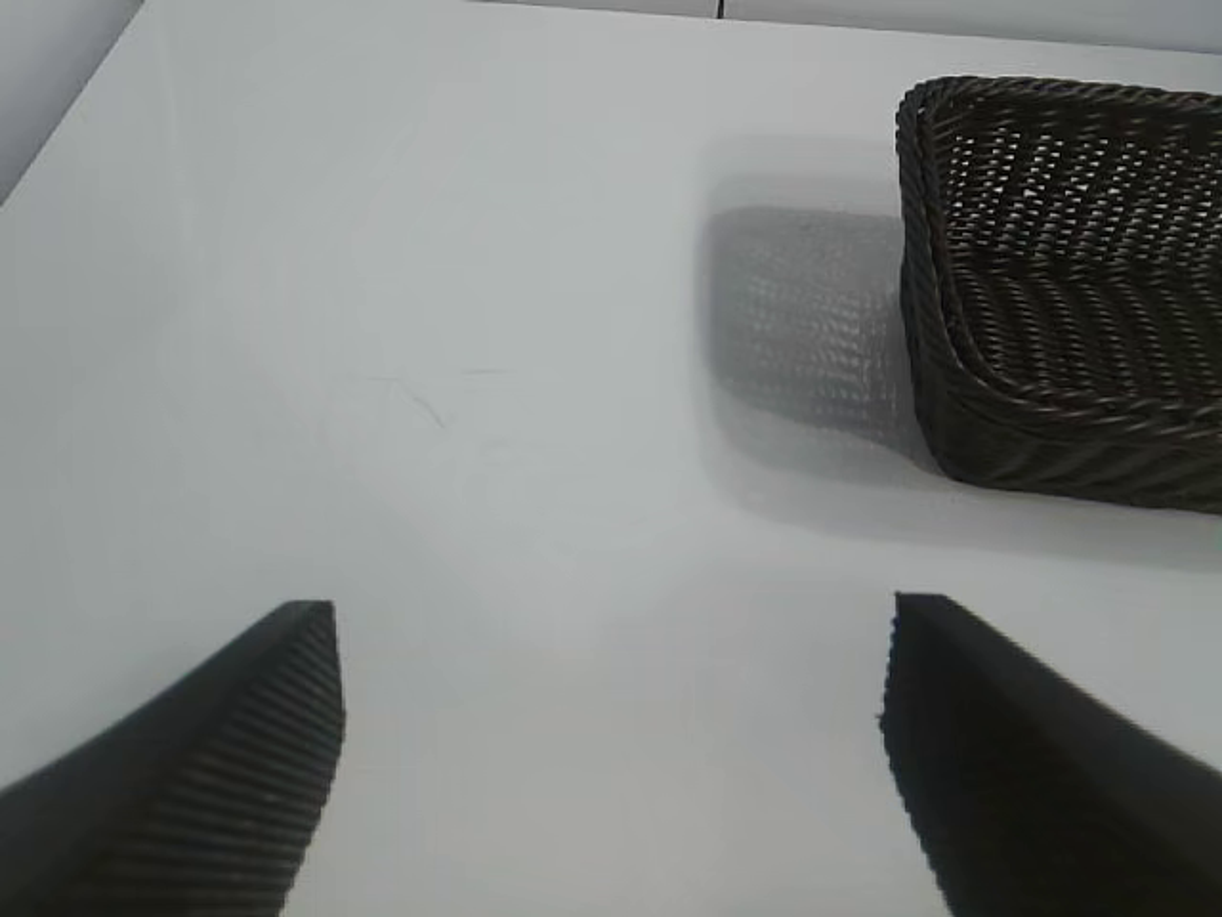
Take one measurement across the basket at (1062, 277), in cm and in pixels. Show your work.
True size ≈ 18.7 cm
Edge pixels: (1059, 83), (1059, 493)
Apparent size = 493 - 83 = 410 px
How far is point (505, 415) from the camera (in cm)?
44.3
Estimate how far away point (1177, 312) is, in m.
0.49
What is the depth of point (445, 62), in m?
0.61
